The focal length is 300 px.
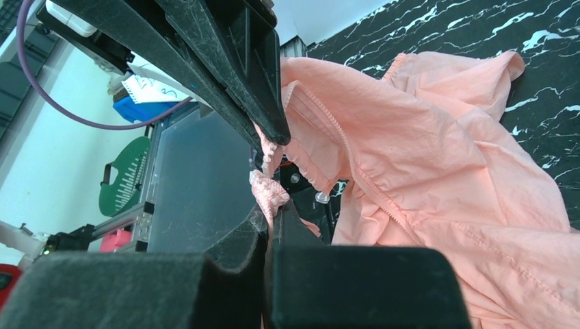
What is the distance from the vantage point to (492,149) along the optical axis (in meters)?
0.348

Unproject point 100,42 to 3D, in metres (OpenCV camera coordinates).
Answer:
(-0.283, -0.185, 0.435)

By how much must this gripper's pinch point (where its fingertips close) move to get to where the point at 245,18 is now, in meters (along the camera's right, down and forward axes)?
(-0.016, -0.096, 0.006)

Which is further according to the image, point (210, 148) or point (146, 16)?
point (210, 148)

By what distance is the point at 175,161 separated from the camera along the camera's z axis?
2.736ft

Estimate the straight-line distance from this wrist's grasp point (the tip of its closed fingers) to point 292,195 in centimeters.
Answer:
40.0

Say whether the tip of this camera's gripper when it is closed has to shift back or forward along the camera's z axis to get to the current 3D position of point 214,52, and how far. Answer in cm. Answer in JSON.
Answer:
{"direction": "back", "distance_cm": 1.8}

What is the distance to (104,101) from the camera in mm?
2325

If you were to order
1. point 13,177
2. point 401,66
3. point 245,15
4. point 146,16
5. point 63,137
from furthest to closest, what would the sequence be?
point 63,137
point 13,177
point 401,66
point 245,15
point 146,16

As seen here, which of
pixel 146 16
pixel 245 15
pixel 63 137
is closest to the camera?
pixel 146 16

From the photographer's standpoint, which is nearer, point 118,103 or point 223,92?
point 223,92

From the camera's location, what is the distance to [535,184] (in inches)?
12.16

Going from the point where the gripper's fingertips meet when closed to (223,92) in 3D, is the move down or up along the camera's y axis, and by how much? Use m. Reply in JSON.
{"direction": "up", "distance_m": 0.053}

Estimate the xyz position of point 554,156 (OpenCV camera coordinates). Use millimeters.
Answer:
(312, -13, 347)

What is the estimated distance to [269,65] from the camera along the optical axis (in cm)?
16.8

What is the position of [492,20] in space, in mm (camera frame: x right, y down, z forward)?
(319, -232, 465)

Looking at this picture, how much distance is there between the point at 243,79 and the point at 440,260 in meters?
0.120

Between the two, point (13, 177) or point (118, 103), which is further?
point (13, 177)

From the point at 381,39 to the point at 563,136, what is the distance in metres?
0.348

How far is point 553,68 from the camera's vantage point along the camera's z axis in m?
0.386

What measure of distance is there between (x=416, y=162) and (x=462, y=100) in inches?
6.22

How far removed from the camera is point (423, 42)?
20.52 inches

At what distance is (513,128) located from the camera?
38.4 centimetres

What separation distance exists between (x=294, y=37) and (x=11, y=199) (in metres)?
1.971

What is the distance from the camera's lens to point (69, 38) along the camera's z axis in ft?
1.382

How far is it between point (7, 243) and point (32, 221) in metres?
1.262

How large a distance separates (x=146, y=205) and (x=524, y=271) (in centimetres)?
79.3
